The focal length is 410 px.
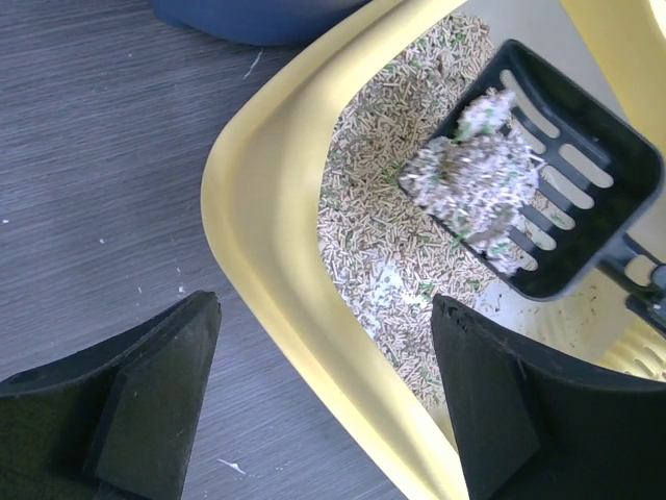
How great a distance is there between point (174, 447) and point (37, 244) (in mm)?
219

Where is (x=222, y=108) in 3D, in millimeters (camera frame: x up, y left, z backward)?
(99, 78, -283)

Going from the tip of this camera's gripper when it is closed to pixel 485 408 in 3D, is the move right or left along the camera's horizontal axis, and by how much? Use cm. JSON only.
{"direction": "right", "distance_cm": 4.0}

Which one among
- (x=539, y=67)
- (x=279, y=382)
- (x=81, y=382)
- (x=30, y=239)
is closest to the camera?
(x=81, y=382)

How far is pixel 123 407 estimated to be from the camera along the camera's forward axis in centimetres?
7.9

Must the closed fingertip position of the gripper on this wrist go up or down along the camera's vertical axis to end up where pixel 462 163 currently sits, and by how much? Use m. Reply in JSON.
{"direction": "up", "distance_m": 0.065}

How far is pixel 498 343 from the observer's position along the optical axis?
0.311 feet

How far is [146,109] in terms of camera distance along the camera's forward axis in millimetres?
270

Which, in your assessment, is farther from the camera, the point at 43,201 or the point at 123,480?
the point at 43,201

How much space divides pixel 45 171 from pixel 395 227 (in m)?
0.239

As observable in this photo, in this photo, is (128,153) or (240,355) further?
(240,355)

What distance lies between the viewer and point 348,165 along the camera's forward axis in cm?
28.8

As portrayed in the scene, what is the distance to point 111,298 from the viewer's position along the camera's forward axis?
0.272 m

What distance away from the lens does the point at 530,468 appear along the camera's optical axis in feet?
0.252

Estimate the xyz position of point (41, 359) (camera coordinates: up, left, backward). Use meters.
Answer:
(-0.070, 0.191, -0.263)

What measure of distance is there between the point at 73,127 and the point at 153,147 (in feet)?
0.161

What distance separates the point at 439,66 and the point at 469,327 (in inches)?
9.40

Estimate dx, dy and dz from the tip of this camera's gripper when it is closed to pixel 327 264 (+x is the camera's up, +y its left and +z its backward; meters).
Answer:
(0.010, 0.001, -0.150)

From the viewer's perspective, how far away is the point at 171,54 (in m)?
0.272

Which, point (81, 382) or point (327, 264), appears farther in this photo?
point (327, 264)

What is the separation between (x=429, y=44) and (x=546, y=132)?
107 mm

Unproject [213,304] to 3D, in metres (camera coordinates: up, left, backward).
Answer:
(-0.018, 0.042, -0.142)

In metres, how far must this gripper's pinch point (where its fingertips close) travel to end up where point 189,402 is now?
0.056

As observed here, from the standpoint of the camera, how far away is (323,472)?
32.1 cm

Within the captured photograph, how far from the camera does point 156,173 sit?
275mm

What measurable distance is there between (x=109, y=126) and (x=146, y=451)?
0.788 feet

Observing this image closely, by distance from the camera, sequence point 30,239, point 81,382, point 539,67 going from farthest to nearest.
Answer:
point 30,239 → point 539,67 → point 81,382
